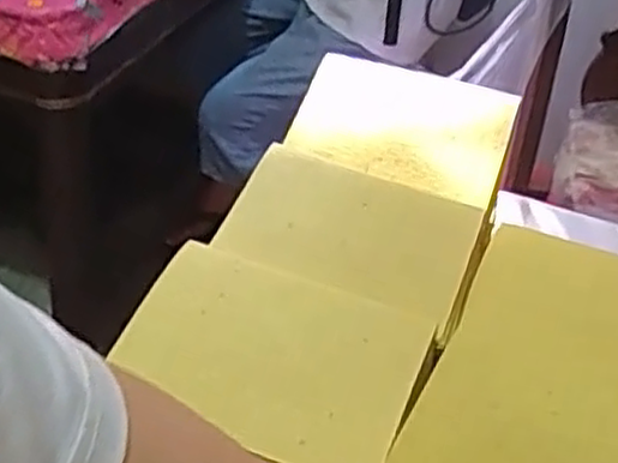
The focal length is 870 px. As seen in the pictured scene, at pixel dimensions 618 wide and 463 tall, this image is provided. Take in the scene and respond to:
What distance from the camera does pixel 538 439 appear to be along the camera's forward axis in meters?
0.454

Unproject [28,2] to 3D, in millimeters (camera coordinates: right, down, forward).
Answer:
(-366, -300, 1156)

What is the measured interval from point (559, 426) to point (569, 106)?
1.018m

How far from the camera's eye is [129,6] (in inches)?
50.23

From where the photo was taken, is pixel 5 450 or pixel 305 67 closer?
pixel 5 450

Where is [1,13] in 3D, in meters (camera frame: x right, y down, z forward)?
(-0.399, -0.285, 1.154)

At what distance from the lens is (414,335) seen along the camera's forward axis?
1.654 ft

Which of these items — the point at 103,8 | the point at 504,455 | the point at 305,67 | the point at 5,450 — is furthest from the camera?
the point at 305,67

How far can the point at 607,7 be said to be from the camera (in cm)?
131.9

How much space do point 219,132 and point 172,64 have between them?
15.1 centimetres

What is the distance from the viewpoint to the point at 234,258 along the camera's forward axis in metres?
0.535

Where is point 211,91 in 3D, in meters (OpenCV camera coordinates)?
(-0.181, -0.264, 1.648)

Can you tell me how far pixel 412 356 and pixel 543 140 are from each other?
99.2 centimetres

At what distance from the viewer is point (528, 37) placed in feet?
4.349

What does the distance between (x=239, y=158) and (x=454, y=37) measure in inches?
19.05

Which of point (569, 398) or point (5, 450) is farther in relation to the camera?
point (569, 398)

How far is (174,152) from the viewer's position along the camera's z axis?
1687 millimetres

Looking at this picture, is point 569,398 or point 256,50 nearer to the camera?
point 569,398

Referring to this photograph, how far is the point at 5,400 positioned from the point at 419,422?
0.917ft

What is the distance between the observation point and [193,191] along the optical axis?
1.703m

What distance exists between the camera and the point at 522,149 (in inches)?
56.66

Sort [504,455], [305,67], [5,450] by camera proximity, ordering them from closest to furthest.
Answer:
[5,450] → [504,455] → [305,67]
